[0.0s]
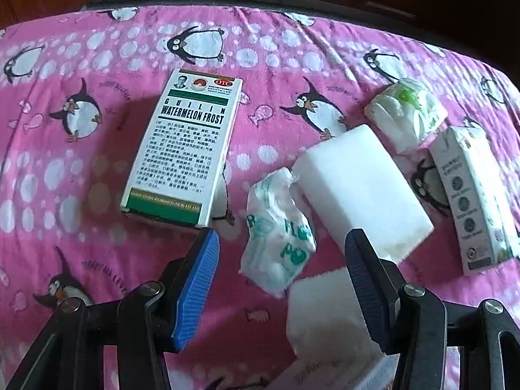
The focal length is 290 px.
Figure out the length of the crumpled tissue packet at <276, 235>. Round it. 7cm
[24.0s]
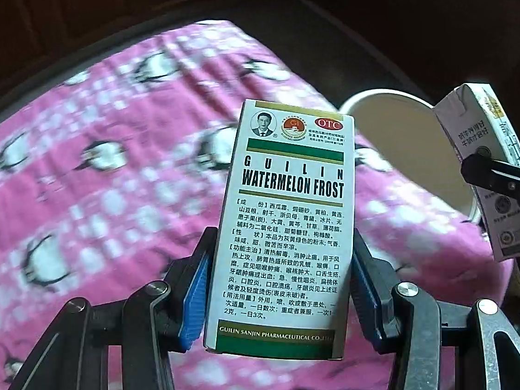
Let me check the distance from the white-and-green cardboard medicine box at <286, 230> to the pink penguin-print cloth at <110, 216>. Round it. 17cm
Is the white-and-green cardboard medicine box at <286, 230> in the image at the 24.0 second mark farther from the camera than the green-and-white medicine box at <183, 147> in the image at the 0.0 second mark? no
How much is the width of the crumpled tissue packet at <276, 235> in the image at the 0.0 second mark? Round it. 3cm
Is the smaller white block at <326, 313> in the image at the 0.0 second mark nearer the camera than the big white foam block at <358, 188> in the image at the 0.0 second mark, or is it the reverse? the smaller white block
